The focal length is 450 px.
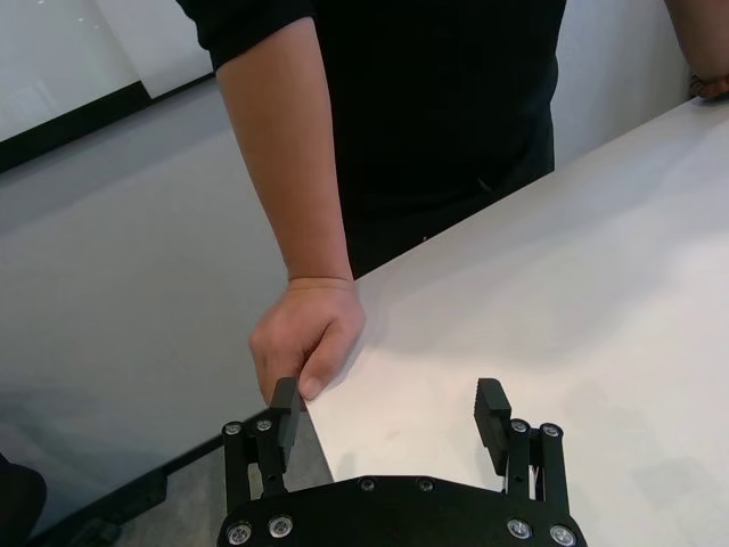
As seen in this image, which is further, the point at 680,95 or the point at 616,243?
the point at 680,95

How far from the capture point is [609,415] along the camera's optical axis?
213 millimetres

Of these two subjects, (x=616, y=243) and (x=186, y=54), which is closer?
(x=616, y=243)

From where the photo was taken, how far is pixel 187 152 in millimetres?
1116

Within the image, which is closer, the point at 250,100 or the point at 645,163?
the point at 250,100

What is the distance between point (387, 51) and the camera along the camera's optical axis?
41.9cm

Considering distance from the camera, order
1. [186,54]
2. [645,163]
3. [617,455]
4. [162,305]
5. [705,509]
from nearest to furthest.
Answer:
[705,509], [617,455], [645,163], [186,54], [162,305]

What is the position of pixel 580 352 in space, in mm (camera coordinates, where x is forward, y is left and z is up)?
(250, -124, -42)

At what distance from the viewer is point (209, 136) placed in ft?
3.662

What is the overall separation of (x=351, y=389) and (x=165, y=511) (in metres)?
1.345

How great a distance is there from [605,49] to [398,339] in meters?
1.469

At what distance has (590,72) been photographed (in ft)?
4.532

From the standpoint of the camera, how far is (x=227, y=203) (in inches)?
47.12

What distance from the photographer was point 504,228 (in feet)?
1.333

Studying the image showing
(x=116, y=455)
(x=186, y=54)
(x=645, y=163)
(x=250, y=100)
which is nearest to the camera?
(x=250, y=100)

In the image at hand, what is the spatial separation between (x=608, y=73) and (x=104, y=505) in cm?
211.0

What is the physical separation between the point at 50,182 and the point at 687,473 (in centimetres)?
126.5

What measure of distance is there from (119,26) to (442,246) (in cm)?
95.5

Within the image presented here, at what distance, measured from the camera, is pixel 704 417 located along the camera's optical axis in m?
0.197

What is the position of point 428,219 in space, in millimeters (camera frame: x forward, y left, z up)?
(585, -91, 77)

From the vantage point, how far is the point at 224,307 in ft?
4.327

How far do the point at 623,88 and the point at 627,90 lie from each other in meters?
0.019

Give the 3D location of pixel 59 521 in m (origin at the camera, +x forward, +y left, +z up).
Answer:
(1.429, 0.966, -0.784)
